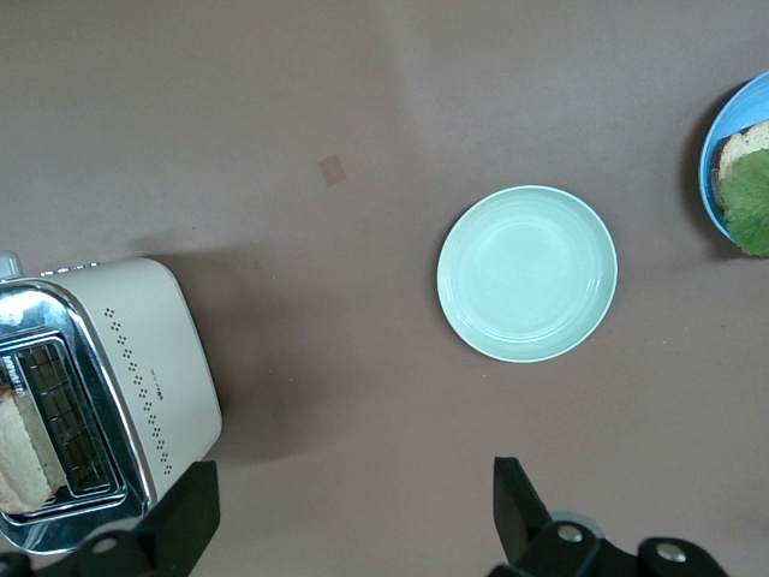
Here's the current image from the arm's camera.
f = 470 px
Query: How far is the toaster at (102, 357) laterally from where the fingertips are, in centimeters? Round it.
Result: Left 23 cm
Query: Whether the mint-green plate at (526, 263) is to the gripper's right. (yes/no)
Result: Yes
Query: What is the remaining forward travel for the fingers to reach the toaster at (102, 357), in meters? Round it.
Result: 0.22 m
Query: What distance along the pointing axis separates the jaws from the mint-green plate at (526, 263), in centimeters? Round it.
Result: 37 cm
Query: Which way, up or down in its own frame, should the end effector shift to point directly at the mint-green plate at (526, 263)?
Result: Up
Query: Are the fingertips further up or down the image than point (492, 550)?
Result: Up
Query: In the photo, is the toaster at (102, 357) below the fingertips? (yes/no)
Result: No
